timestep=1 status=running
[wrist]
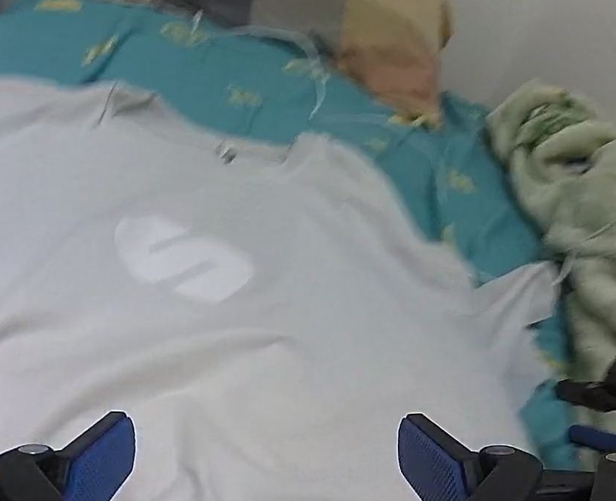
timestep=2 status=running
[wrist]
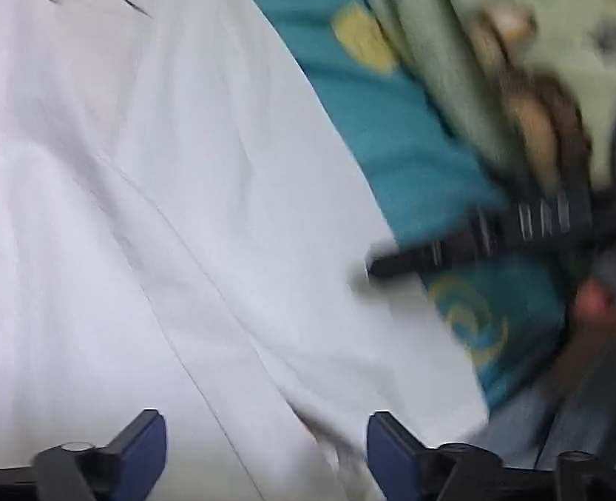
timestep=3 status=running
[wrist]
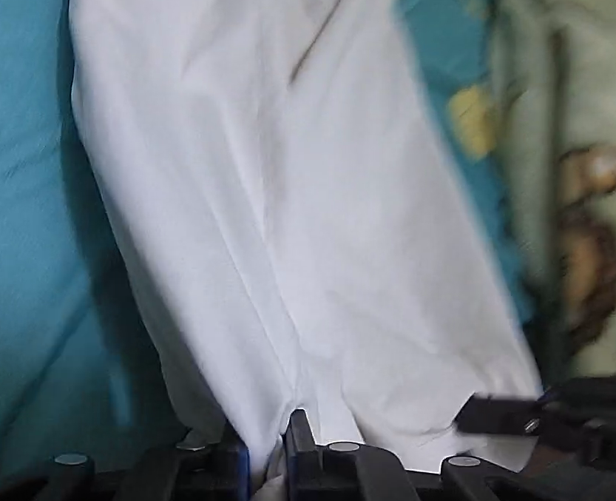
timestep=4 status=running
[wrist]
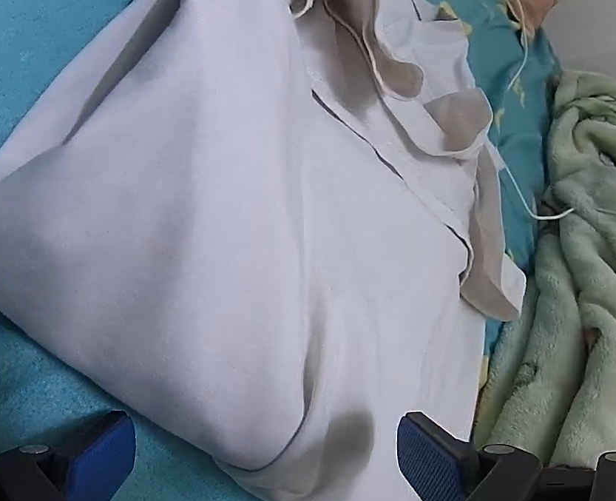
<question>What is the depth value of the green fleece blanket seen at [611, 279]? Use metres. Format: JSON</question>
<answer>{"answer_m": 0.526}</answer>
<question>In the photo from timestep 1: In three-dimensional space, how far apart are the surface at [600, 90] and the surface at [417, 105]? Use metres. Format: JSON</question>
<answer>{"answer_m": 0.489}</answer>
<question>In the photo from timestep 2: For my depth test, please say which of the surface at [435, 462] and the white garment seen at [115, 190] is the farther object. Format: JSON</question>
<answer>{"answer": "white garment seen at [115, 190]"}</answer>
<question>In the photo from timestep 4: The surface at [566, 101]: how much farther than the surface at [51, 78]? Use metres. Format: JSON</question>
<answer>{"answer_m": 0.715}</answer>
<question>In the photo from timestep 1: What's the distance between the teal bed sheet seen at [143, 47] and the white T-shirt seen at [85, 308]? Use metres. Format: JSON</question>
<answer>{"answer_m": 0.474}</answer>
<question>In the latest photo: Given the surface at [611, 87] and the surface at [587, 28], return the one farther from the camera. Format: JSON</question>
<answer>{"answer": "surface at [587, 28]"}</answer>
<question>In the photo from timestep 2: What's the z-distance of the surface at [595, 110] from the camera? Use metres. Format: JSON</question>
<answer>{"answer_m": 0.374}</answer>
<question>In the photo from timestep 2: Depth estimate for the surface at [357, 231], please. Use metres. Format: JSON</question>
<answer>{"answer_m": 0.306}</answer>
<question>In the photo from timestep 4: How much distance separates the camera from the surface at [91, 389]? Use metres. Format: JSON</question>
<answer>{"answer_m": 0.150}</answer>
